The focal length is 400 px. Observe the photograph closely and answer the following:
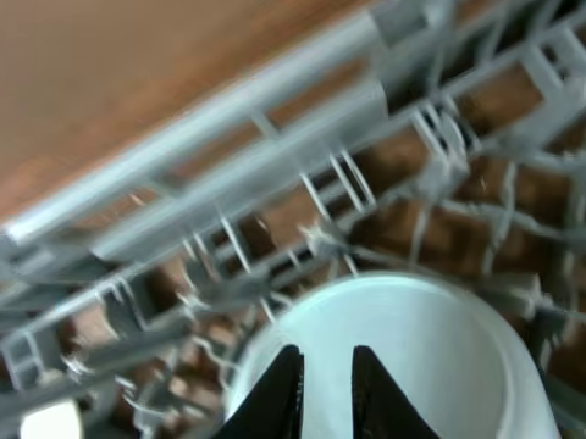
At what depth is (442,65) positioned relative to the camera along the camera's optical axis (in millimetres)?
190

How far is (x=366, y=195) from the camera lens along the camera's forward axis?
21.6 centimetres

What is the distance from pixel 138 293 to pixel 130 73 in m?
0.140

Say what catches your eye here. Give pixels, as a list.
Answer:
- small light blue bowl (429, 342)

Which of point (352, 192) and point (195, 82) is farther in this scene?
point (195, 82)

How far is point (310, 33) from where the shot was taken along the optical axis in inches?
9.84

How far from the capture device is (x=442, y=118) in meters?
0.209

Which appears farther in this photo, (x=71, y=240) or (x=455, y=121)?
(x=455, y=121)

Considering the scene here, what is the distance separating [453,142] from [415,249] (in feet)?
0.200

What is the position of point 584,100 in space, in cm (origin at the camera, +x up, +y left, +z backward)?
(5.9, -14.4, -18.2)

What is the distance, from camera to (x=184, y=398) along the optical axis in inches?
9.12

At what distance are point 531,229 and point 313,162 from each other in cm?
12.1

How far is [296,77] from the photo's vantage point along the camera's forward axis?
0.481ft

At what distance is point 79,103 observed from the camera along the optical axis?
0.876 ft

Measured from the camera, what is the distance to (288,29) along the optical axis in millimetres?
253

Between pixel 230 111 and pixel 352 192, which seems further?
pixel 352 192

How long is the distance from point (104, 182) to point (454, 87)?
0.176m

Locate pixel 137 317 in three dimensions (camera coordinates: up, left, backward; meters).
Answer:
(-0.057, 0.089, -0.237)
